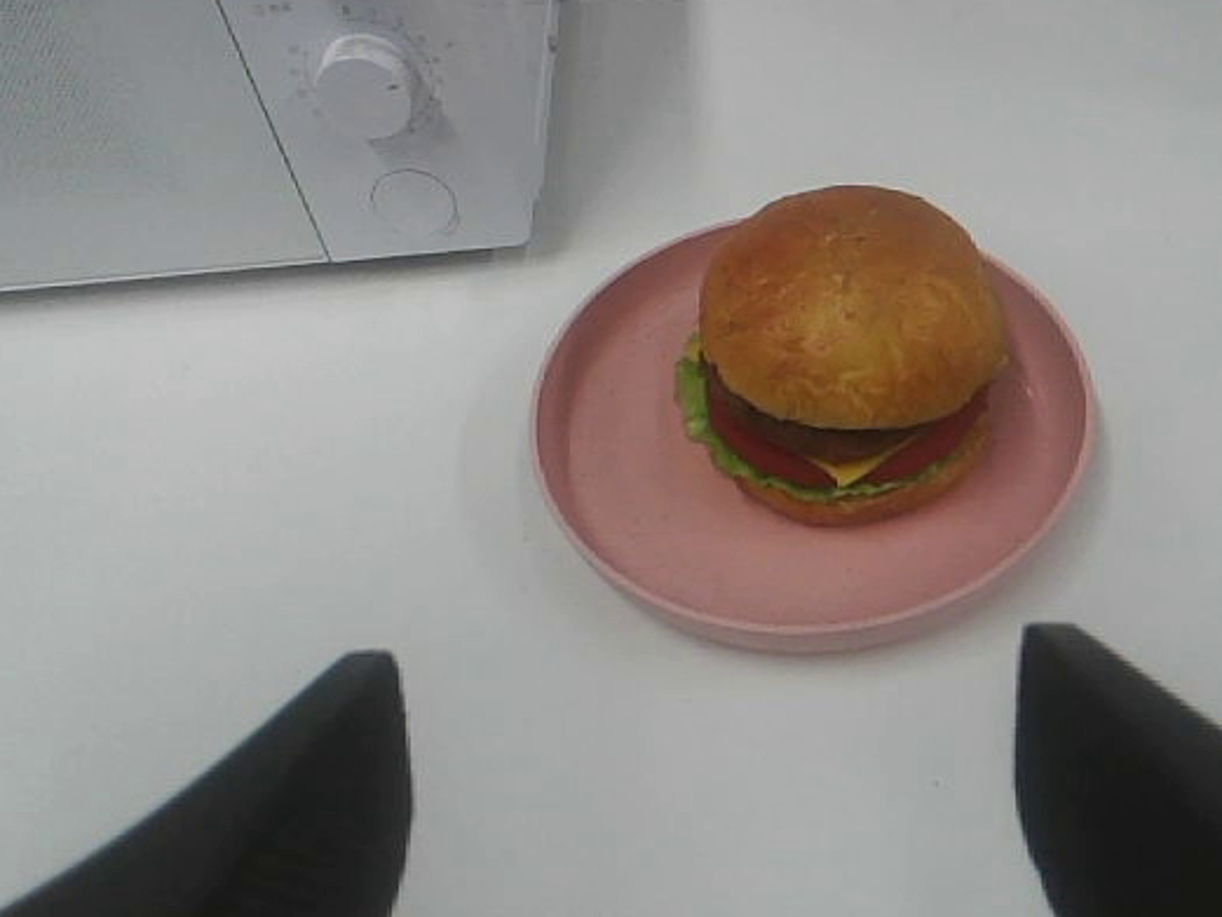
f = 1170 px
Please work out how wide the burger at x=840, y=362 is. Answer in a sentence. I'd put it at 10.0 centimeters.
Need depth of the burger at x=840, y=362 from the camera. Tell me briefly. 36.9 centimeters, roughly.
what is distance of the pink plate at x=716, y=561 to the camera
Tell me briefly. Maybe 42.0 centimeters.
